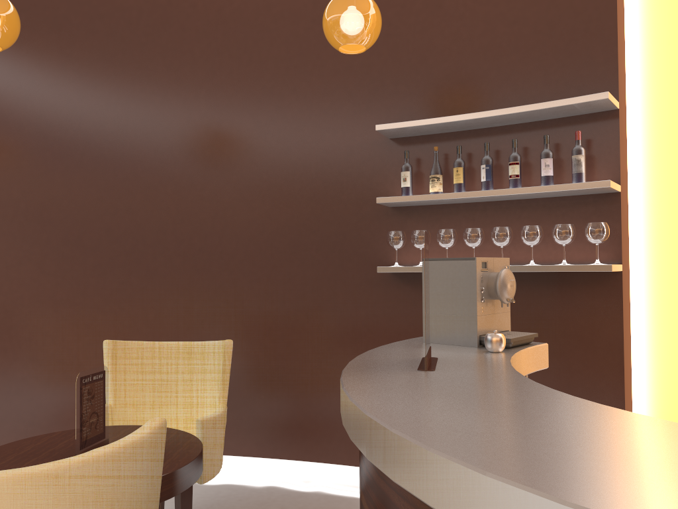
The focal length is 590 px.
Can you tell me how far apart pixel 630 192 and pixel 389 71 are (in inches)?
69.4

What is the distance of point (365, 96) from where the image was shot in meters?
3.89

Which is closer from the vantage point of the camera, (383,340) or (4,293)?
(383,340)

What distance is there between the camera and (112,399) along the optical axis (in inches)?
126

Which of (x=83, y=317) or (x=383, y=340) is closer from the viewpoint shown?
(x=383, y=340)

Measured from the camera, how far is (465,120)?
337 cm

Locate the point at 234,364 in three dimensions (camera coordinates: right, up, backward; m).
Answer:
(-0.74, -0.77, -4.11)

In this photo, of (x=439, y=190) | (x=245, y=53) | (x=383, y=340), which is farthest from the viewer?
(x=245, y=53)

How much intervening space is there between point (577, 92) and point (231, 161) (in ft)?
7.47

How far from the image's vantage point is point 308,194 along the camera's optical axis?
158 inches

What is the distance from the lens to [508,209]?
347 cm

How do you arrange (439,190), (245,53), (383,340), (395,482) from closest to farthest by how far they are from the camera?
(395,482)
(439,190)
(383,340)
(245,53)

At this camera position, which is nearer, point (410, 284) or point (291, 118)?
point (410, 284)

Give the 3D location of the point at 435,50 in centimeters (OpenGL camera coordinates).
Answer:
(61, 129, -370)

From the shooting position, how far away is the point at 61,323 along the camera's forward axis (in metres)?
4.29

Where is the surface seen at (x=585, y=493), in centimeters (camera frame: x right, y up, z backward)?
(33, -32, -78)

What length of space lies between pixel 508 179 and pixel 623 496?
2737mm

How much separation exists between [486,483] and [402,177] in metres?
2.87

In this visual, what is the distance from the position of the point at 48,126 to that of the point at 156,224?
43.4 inches

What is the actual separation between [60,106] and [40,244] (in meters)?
1.03

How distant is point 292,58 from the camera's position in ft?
13.3

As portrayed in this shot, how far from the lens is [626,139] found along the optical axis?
10.7ft

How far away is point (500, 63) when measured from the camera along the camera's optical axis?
138 inches
